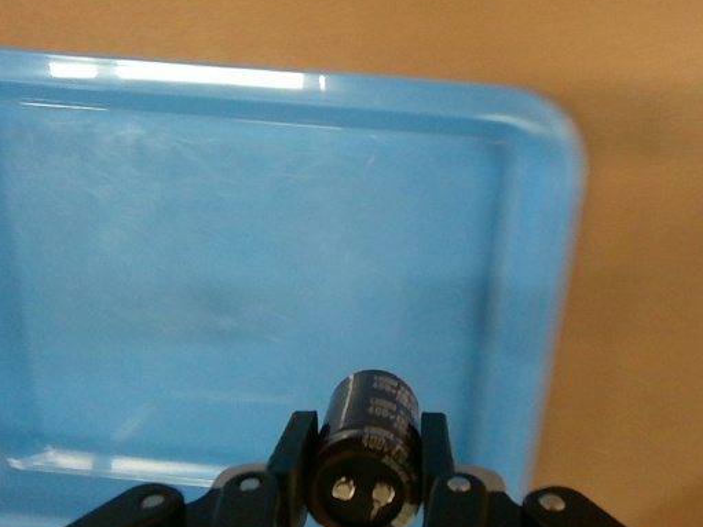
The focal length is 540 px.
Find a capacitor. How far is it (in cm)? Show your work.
Pixel: (366, 454)
Edges: (315, 456), (421, 456)
Span in the image = 421 - 315 = 106 px
Physical span: about 2.7 cm
Depth = focal length * physical span / span in the image = 540 * 2.7 / 106 = 13.8 cm
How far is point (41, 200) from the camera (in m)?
0.275
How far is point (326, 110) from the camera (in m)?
0.241
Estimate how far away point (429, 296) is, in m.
0.285
